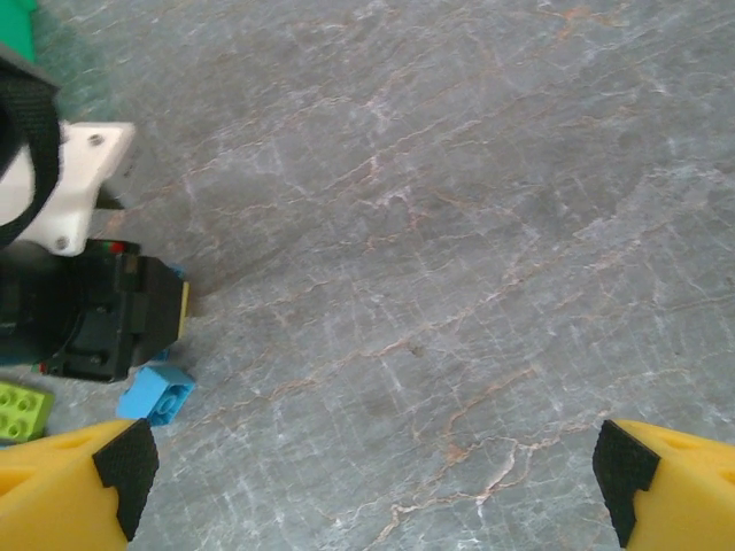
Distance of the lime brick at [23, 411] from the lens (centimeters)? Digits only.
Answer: 29.0
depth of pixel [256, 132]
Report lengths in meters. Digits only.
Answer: 0.329
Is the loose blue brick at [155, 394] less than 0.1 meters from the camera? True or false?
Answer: false
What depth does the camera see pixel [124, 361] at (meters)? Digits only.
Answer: 0.208
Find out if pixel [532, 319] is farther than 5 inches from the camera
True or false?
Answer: true
